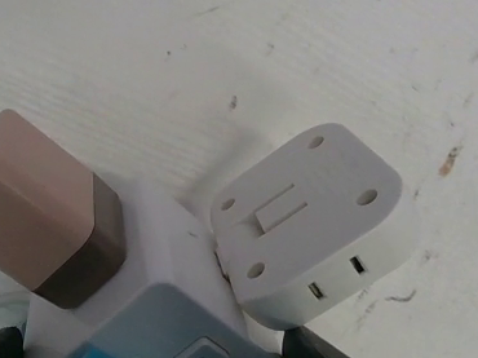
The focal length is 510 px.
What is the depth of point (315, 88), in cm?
21.3
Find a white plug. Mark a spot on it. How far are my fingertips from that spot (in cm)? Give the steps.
Where the fingertips would meet: pixel (154, 333), depth ≈ 14.8 cm
White plug: pixel (319, 219), depth ≈ 13.3 cm
Ahead = object depth − fingertip depth = 13.3 − 14.8 = -1.5 cm
Right of the fingertips ≈ 4.4 cm
Down from the fingertips ≈ -3.2 cm
Total distance = √(ahead² + right² + down²) = √((-1.5)² + 4.4² + (-3.2)²) = 5.6 cm
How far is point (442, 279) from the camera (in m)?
0.24
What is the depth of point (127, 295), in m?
0.13
